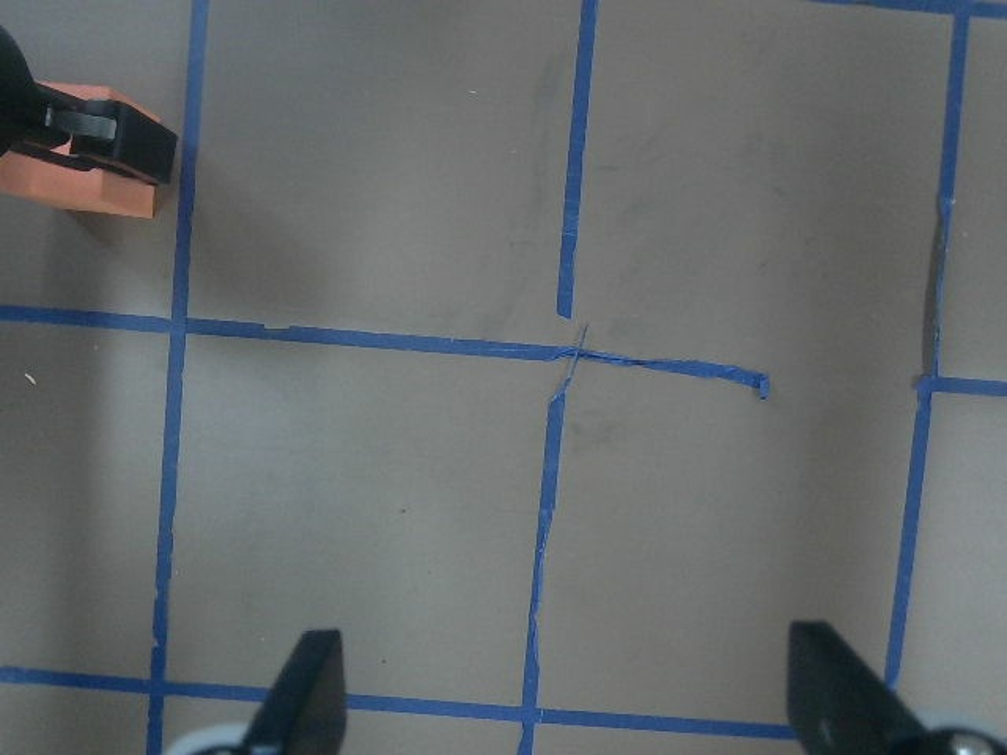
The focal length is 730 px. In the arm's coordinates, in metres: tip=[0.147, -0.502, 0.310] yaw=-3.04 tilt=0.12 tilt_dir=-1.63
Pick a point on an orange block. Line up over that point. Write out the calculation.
Orange block: pixel (96, 189)
Where the gripper would land: (521, 474)
Gap right in the image ≈ -0.233 m
Gap up in the image ≈ 0.171 m
Image right, in the arm's axes = (cos(yaw), sin(yaw)) = (cos(-3.04), sin(-3.04)) = (-0.995, -0.101)
Image up, in the arm's axes = (-sin(yaw), cos(yaw)) = (0.101, -0.995)
Move = gap right × image right + gap up × image up = -0.233 × (-0.995, -0.101) + 0.171 × (0.101, -0.995) = (0.249, -0.147) m
Target = tip + move = (0.147, -0.502) + (0.249, -0.147) = (0.396, -0.649) m
Length of the move = √(0.249² + (-0.147)²) = 0.289 m
Lined up before the move (within 0.02 m)? 0.289 ≥ 0.02, so no
